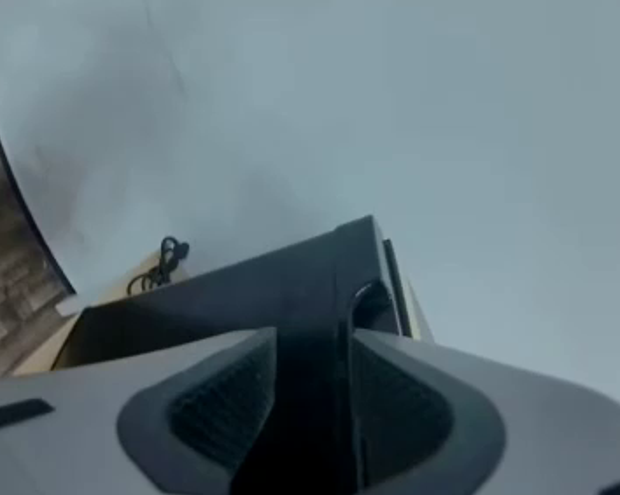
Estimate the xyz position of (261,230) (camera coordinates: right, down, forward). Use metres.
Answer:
(-0.098, -0.034, 0.534)

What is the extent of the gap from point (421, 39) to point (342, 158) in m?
0.231

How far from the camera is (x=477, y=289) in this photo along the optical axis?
51.6cm

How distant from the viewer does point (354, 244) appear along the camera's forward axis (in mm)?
166

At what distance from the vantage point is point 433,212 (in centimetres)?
44.8

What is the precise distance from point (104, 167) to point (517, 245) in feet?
3.108

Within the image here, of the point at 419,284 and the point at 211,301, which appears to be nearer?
the point at 211,301

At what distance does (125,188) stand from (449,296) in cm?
78.7

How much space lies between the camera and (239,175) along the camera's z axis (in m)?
0.482

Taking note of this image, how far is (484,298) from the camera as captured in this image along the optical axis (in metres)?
0.524

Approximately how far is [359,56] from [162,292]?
0.417m

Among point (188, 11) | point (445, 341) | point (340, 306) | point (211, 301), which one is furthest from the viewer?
point (445, 341)

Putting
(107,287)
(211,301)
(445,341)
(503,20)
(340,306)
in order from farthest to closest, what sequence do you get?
(107,287)
(445,341)
(503,20)
(211,301)
(340,306)

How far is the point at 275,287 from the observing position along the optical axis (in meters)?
0.173

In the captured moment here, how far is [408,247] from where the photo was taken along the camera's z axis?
0.493 meters

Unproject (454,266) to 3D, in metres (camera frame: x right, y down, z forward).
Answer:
(0.288, 0.045, 0.497)

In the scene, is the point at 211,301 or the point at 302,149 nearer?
the point at 211,301

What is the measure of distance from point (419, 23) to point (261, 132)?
31.5cm

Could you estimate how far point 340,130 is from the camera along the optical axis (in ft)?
1.326

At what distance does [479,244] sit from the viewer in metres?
0.463

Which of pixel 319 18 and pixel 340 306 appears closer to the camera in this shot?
pixel 340 306

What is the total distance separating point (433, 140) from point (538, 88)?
0.207m

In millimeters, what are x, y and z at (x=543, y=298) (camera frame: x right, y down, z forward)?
(534, 137, 498)
